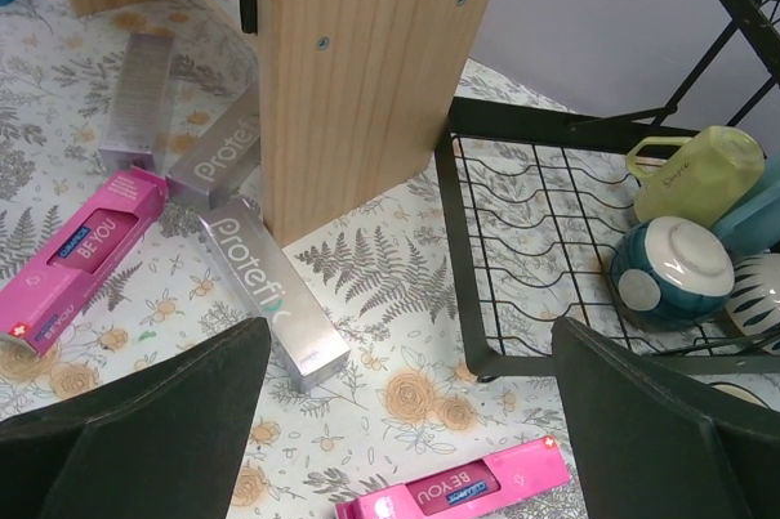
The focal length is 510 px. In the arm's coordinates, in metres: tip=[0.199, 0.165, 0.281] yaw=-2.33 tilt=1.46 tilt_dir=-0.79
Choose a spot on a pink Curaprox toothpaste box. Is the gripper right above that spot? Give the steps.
Pink Curaprox toothpaste box: pixel (53, 287)
Spot straight below the gripper: (334, 490)
Offset right in the picture ≈ -0.220 m
Offset up in the picture ≈ 0.124 m
Picture right, in the arm's axes = (cos(yaw), sin(yaw)) = (cos(-2.33), sin(-2.33)) = (-0.688, -0.725)
Picture up, in the arm's axes = (-sin(yaw), cos(yaw)) = (0.725, -0.688)
Move = offset right × picture right + offset up × picture up = -0.220 × (-0.688, -0.725) + 0.124 × (0.725, -0.688) = (0.241, 0.074) m
Goal = tip + move = (0.199, 0.165) + (0.241, 0.074) = (0.440, 0.239) m
Distance to move = √(0.241² + 0.074²) = 0.252 m
Lined up (within 0.02 m)? 0.252 ≥ 0.02, so no
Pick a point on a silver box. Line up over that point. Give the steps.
Silver box: pixel (250, 259)
Spot straight below the gripper: (334, 490)
Offset right in the picture ≈ -0.085 m
Offset up in the picture ≈ 0.166 m
Picture right, in the arm's axes = (cos(yaw), sin(yaw)) = (cos(-2.33), sin(-2.33)) = (-0.688, -0.725)
Picture up, in the arm's axes = (-sin(yaw), cos(yaw)) = (0.725, -0.688)
Move = offset right × picture right + offset up × picture up = -0.085 × (-0.688, -0.725) + 0.166 × (0.725, -0.688) = (0.179, -0.053) m
Goal = tip + move = (0.199, 0.165) + (0.179, -0.053) = (0.378, 0.112) m
Distance to move = √(0.179² + (-0.053)²) = 0.187 m
Lined up to begin with (within 0.02 m)? 0.187 ≥ 0.02, so no
